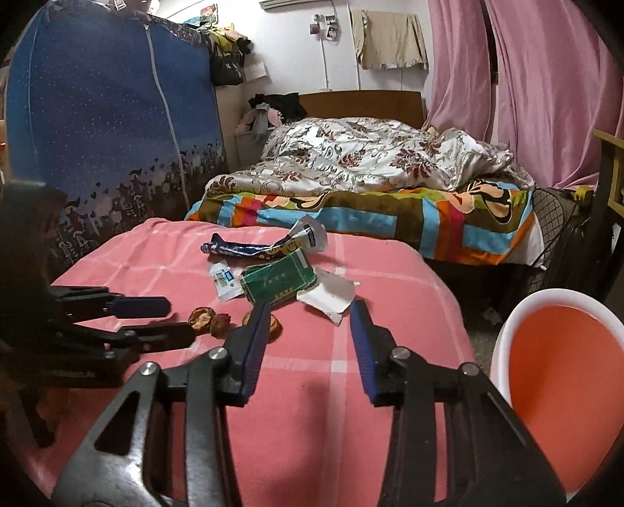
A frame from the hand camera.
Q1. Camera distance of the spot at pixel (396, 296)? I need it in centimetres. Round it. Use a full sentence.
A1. The distance from the camera to the spot at pixel (396, 296) is 20 cm.

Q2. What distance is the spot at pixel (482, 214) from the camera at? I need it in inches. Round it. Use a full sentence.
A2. The spot at pixel (482, 214) is at a depth of 20 in.

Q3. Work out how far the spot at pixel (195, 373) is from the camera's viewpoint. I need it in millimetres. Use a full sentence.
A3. The estimated depth of the spot at pixel (195, 373) from the camera is 66 mm.

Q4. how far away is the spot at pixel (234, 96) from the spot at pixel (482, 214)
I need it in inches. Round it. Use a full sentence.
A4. The direct distance between the spot at pixel (482, 214) and the spot at pixel (234, 96) works out to 95 in.

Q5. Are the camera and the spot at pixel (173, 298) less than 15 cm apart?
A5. No

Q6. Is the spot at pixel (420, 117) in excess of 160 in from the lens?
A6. No

